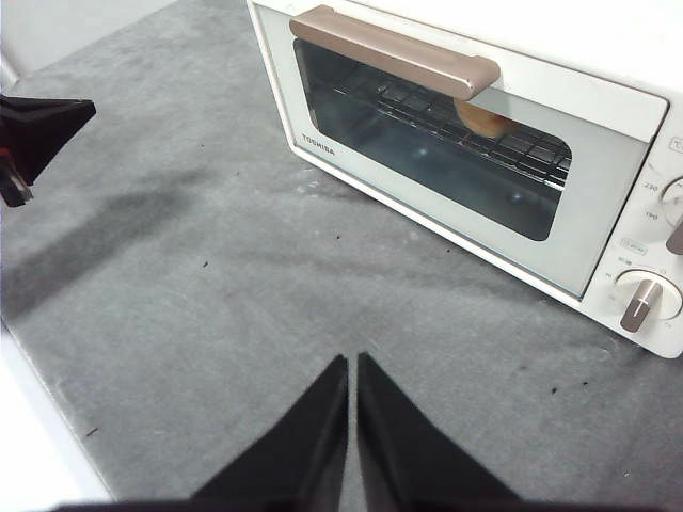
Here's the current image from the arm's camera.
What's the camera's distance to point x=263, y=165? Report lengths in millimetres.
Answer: Estimated at 516 mm.
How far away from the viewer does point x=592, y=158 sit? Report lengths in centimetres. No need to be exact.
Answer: Somewhere near 25 cm.
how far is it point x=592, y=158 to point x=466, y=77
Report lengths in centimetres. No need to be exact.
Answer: About 8 cm, straight-line.
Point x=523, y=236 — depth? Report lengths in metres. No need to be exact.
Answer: Somewhere near 0.34 m.
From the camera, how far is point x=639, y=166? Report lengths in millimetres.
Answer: Depth: 235 mm.
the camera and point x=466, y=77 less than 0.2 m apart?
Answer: no
